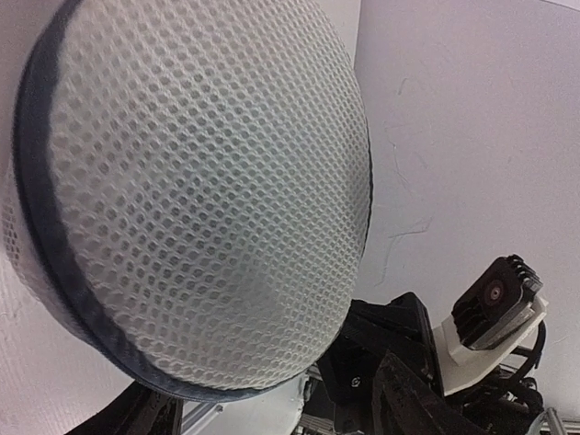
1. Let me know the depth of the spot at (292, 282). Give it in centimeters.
It's roughly 11.5 centimeters from the lens.
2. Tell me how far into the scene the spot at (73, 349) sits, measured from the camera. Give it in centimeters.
16.7 centimeters or so.
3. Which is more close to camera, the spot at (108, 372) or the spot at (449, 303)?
The spot at (108, 372) is closer to the camera.
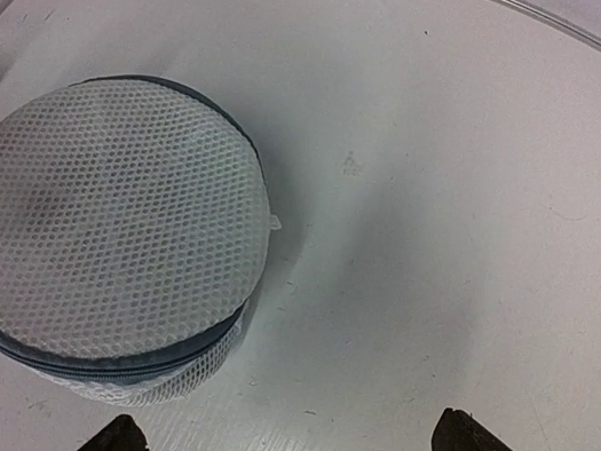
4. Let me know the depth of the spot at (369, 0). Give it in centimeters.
It's roughly 36.3 centimeters from the lens.
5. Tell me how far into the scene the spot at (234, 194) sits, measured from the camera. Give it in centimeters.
18.6 centimeters or so.
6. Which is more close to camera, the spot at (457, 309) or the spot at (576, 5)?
The spot at (457, 309) is closer to the camera.
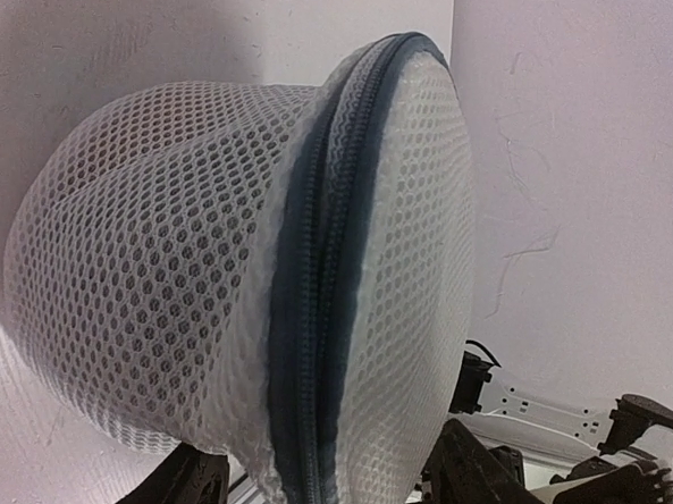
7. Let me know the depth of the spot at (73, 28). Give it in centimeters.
It's roughly 10.9 centimeters from the lens.
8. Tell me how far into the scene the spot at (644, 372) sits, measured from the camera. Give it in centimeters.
56.1 centimeters or so.
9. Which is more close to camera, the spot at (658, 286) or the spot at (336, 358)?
The spot at (336, 358) is closer to the camera.
